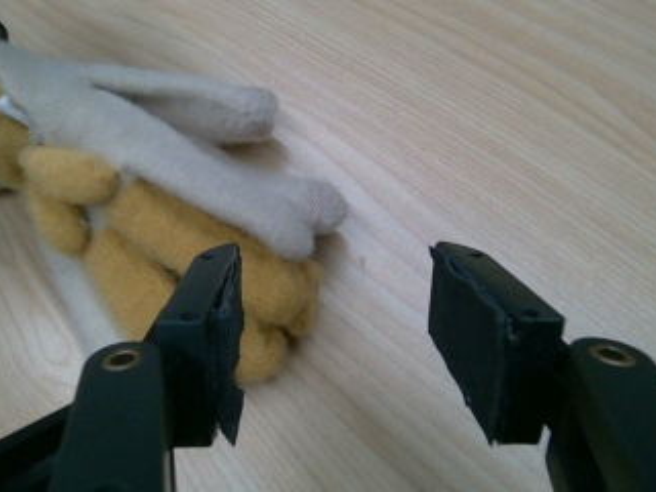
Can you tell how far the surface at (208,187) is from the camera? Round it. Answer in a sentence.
Its depth is about 14 centimeters.

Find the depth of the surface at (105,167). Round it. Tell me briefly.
Somewhere near 14 centimeters.

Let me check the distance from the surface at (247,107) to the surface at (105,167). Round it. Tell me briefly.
Approximately 6 centimeters.

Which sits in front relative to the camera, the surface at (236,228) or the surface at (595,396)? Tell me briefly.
Should be the surface at (595,396).

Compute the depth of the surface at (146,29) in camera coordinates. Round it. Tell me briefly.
Close to 24 centimeters.

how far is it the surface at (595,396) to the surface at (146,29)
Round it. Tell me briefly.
Approximately 26 centimeters.

